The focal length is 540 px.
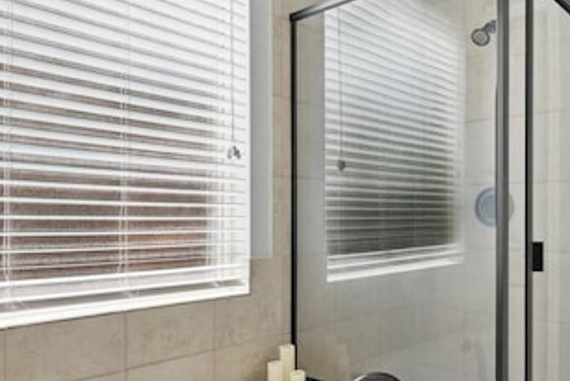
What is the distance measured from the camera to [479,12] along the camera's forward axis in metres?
1.60

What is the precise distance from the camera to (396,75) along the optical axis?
71.1 inches

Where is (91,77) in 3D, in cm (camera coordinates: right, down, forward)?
(-52, -31, 163)

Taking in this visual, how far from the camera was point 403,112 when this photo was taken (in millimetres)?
1778

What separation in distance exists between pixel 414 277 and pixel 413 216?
8.0 inches

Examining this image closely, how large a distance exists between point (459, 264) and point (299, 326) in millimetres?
690

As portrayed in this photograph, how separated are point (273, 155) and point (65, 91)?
2.37ft

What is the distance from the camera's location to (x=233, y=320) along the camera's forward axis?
1866 mm

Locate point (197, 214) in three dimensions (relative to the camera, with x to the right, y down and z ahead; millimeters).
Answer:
(-273, 84, 1847)

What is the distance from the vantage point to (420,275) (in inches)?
67.6

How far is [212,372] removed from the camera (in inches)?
70.8

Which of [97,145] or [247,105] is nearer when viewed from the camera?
[97,145]

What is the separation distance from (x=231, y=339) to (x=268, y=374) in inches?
7.4

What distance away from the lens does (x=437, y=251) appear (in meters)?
1.67

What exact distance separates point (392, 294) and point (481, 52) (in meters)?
0.83

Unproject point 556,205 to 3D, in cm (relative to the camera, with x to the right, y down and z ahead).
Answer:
(97, 5, 183)

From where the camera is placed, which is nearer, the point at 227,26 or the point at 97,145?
the point at 97,145

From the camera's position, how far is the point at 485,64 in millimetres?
1570

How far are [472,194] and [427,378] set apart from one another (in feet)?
2.02

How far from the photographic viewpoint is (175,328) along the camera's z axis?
1720 millimetres
